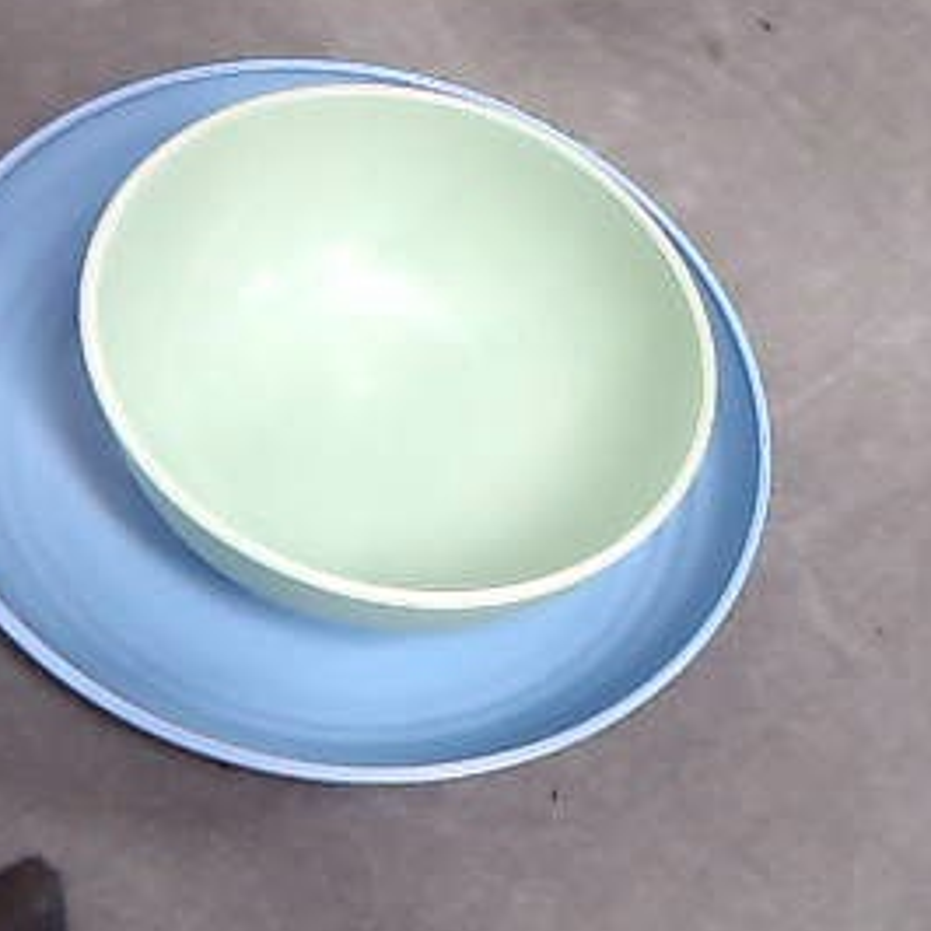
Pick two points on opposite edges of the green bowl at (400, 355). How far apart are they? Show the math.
True size ≈ 14.0 cm
Edges: (98, 399), (699, 299)
Size in the image = √((699 - 98)² + (399 - 299)²) = 609 px
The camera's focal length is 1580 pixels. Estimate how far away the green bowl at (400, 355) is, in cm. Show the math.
Depth = focal length · true size / size in the image = 1580 · 14.0 / 609 = 36.3 cm
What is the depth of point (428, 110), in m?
0.389
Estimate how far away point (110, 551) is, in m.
0.356
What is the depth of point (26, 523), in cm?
35.4
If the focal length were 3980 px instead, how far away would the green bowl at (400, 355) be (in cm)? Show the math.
Depth = focal length · true size / size in the image = 3980 · 14.0 / 609 = 91.5 cm
